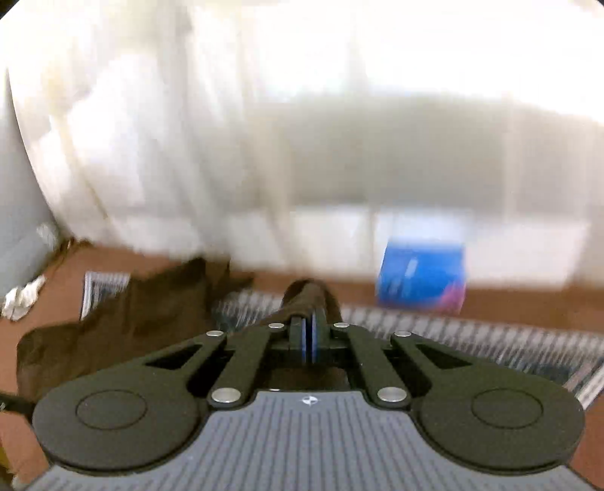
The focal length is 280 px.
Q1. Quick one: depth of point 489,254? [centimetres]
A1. 35.3cm

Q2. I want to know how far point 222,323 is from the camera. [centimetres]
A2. 42.2cm

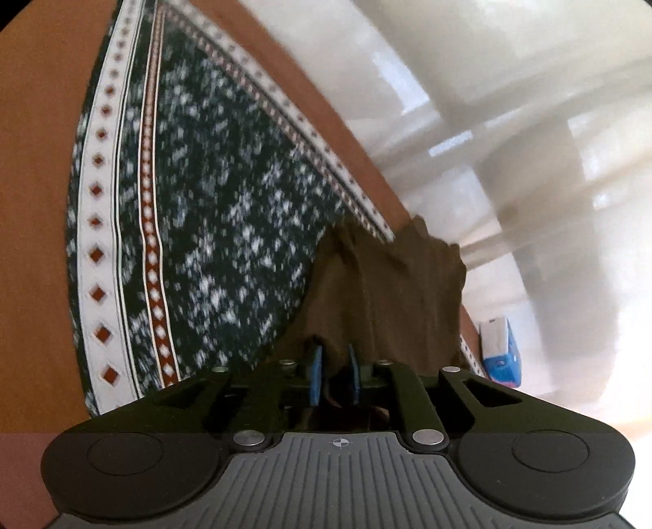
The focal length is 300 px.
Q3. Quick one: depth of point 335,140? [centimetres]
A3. 33.9cm

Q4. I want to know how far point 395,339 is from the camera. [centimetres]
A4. 28.8cm

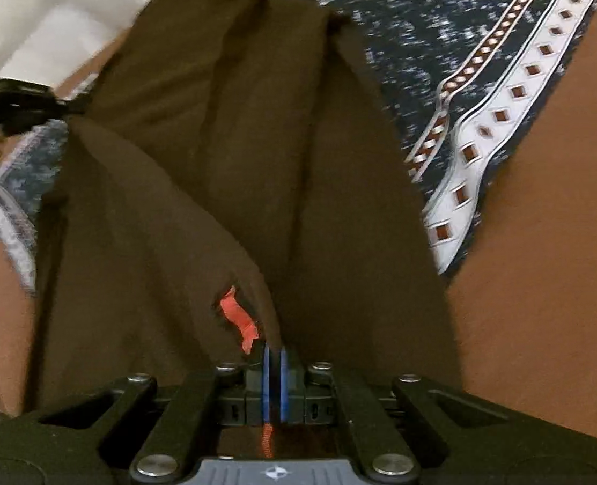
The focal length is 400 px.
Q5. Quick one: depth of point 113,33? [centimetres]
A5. 49.2cm

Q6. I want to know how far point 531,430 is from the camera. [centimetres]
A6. 6.2cm

